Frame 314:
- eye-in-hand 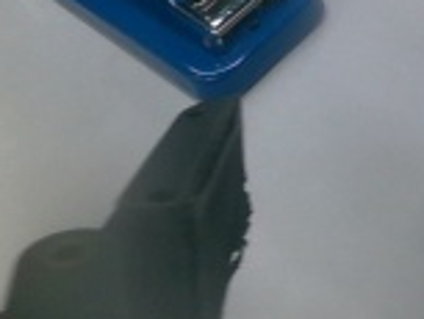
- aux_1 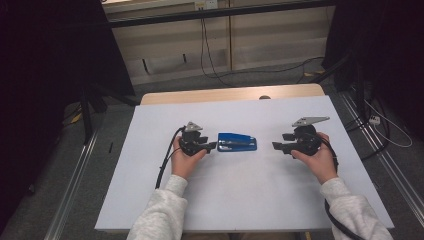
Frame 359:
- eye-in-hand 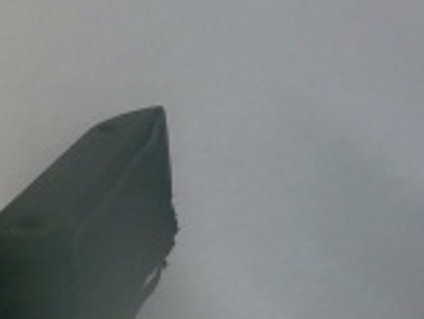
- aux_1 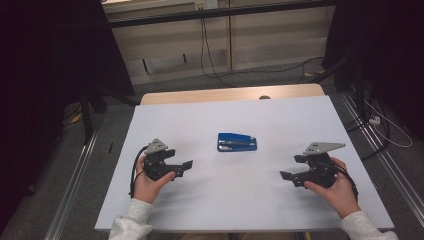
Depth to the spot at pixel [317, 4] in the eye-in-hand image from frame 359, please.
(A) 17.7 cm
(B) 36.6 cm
A
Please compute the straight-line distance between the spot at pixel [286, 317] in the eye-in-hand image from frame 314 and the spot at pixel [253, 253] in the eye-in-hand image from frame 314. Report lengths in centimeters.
1.8 cm
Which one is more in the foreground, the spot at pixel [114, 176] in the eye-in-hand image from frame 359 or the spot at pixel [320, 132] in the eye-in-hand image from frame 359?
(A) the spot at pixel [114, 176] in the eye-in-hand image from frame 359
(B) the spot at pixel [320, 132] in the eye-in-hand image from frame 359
A
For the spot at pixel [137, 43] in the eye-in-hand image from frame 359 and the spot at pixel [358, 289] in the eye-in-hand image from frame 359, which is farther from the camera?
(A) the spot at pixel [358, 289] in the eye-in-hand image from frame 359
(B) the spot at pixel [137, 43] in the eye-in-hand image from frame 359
B
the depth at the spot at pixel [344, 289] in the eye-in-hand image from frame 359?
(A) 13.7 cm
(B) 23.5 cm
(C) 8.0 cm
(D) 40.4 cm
A
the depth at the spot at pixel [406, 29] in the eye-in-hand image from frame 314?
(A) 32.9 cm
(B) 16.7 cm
B
